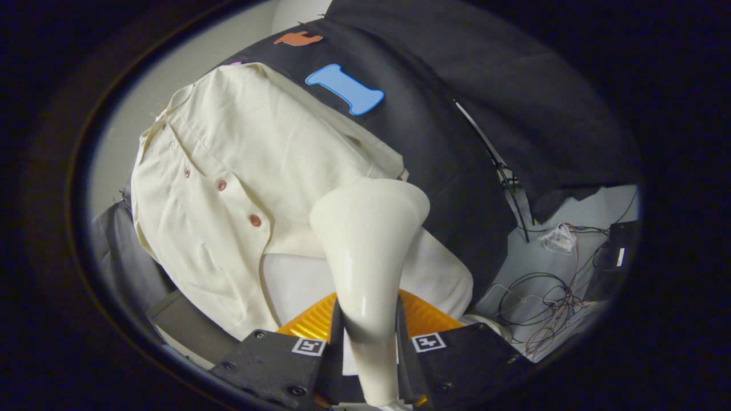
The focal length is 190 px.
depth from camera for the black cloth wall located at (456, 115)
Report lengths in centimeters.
46.4 centimeters or so.
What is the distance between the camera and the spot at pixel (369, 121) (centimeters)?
I'd estimate 45.9 centimeters.
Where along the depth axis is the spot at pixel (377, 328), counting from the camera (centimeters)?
Its depth is about 9.5 centimeters.
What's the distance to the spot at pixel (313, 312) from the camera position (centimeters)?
Depth: 9.9 centimeters.
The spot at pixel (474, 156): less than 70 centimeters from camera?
Yes
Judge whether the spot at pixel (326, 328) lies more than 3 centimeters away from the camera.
Yes
